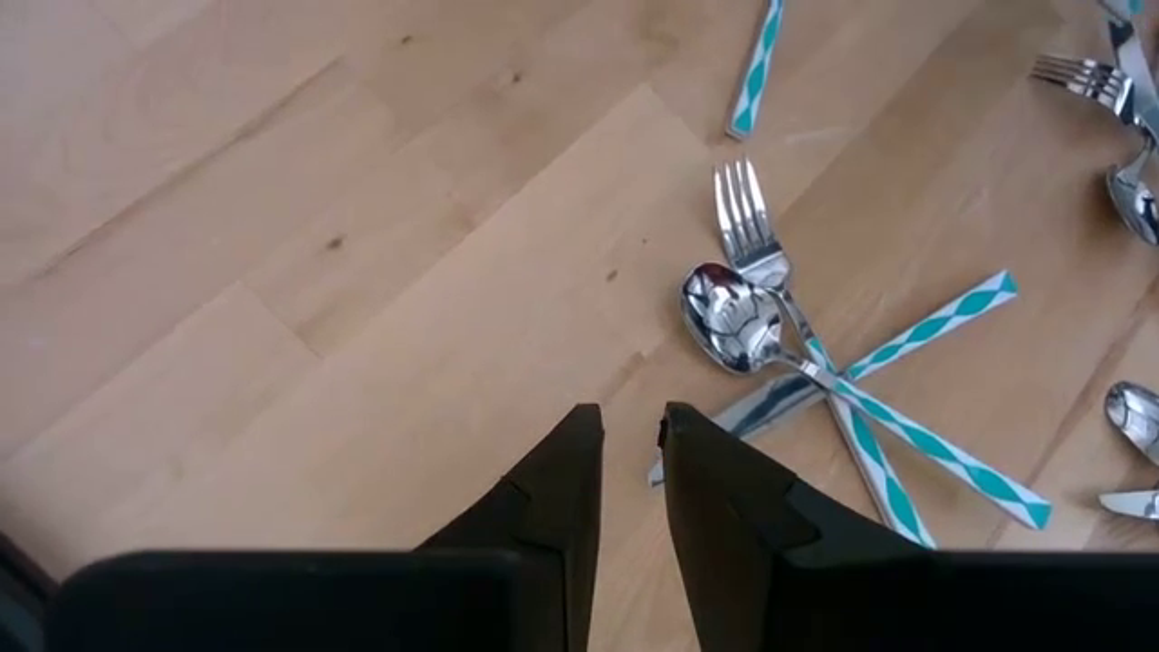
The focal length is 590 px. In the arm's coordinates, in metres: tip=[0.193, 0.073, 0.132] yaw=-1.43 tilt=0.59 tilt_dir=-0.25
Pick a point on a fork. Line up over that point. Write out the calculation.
Fork: pixel (754, 250)
Where the gripper would land: (526, 441)
Error right in the picture ≈ 0.104 m
Error up in the picture ≈ 0.087 m
Picture right, in the arm's axes = (cos(yaw), sin(yaw)) = (cos(-1.43), sin(-1.43)) = (0.140, -0.990)
Picture up, in the arm's axes = (-sin(yaw), cos(yaw)) = (0.990, 0.140)
Move = error right × picture right + error up × picture up = 0.104 × (0.140, -0.990) + 0.087 × (0.990, 0.140) = (0.101, -0.091) m
New position = tip + move = (0.193, 0.073) + (0.101, -0.091) = (0.294, -0.018) m
Distance to move = √(0.101² + (-0.091)²) = 0.136 m
Lined up already (within 0.02 m)? 0.136 ≥ 0.02, so no
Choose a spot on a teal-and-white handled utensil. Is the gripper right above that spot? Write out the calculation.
Teal-and-white handled utensil: pixel (786, 395)
Where the gripper would land: (526, 441)
Error right in the picture ≈ 0.118 m
Error up in the picture ≈ 0.020 m
Picture right, in the arm's axes = (cos(yaw), sin(yaw)) = (cos(-1.43), sin(-1.43)) = (0.140, -0.990)
Picture up, in the arm's axes = (-sin(yaw), cos(yaw)) = (0.990, 0.140)
Move = error right × picture right + error up × picture up = 0.118 × (0.140, -0.990) + 0.020 × (0.990, 0.140) = (0.036, -0.114) m
New position = tip + move = (0.193, 0.073) + (0.036, -0.114) = (0.229, -0.041) m
Distance to move = √(0.036² + (-0.114)²) = 0.120 m
Lined up (within 0.02 m)? 0.120 ≥ 0.02, so no
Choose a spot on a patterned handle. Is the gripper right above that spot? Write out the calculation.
Patterned handle: pixel (1007, 495)
Where the gripper would land: (526, 441)
Error right in the picture ≈ 0.215 m
Error up in the picture ≈ -0.026 m
Picture right, in the arm's axes = (cos(yaw), sin(yaw)) = (cos(-1.43), sin(-1.43)) = (0.140, -0.990)
Picture up, in the arm's axes = (-sin(yaw), cos(yaw)) = (0.990, 0.140)
Move = error right × picture right + error up × picture up = 0.215 × (0.140, -0.990) + (-0.026) × (0.990, 0.140) = (0.004, -0.216) m
New position = tip + move = (0.193, 0.073) + (0.004, -0.216) = (0.197, -0.143) m
Distance to move = √(0.004² + (-0.216)²) = 0.216 m
Lined up (within 0.02 m)? 0.216 ≥ 0.02, so no
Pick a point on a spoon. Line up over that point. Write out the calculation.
Spoon: pixel (734, 308)
Where the gripper would land: (526, 441)
Error right in the picture ≈ 0.085 m
Error up in the picture ≈ 0.055 m
Picture right, in the arm's axes = (cos(yaw), sin(yaw)) = (cos(-1.43), sin(-1.43)) = (0.140, -0.990)
Picture up, in the arm's axes = (-sin(yaw), cos(yaw)) = (0.990, 0.140)
Move = error right × picture right + error up × picture up = 0.085 × (0.140, -0.990) + 0.055 × (0.990, 0.140) = (0.066, -0.076) m
New position = tip + move = (0.193, 0.073) + (0.066, -0.076) = (0.259, -0.003) m
Distance to move = √(0.066² + (-0.076)²) = 0.101 m
Lined up already (within 0.02 m)? 0.101 ≥ 0.02, so no
